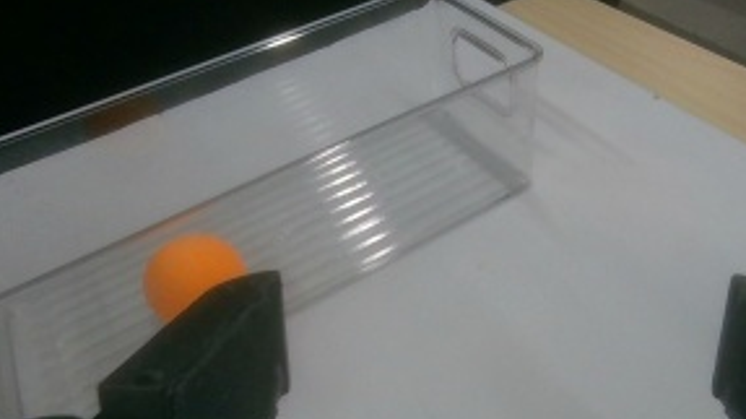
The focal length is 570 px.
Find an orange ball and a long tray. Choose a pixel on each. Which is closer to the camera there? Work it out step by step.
Orange ball: at (193, 274), depth ≈ 21.0 cm
Long tray: at (292, 121), depth ≈ 30.0 cm
Comparison: 21.0 < 30.0
Closer: orange ball
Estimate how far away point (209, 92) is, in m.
0.266
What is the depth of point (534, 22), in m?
0.457
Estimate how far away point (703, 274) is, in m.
0.251
